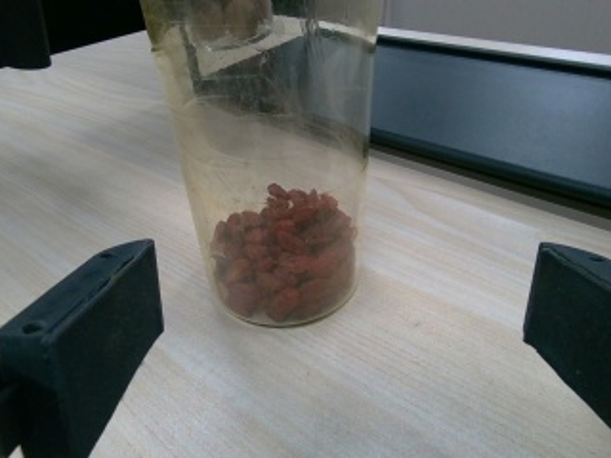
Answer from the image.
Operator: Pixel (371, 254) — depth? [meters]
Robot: Roughly 0.191 m
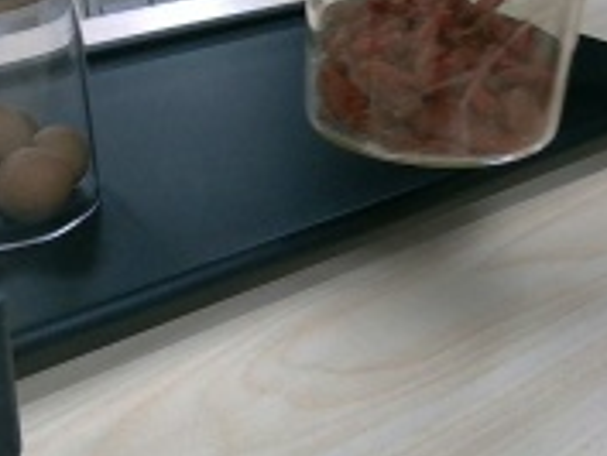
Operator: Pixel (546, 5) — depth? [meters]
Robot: Roughly 0.165 m
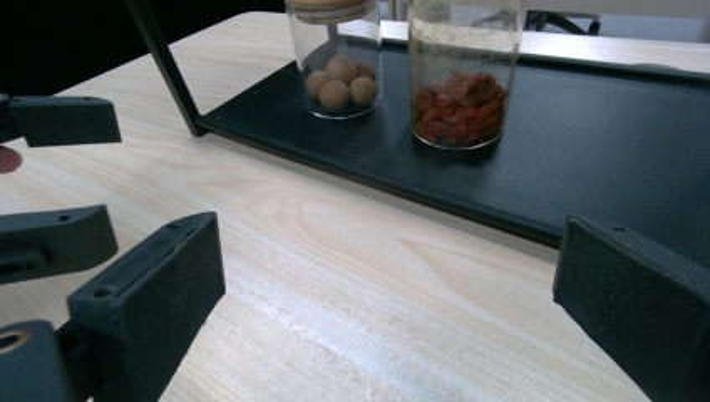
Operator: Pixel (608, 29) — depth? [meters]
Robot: Roughly 1.961 m
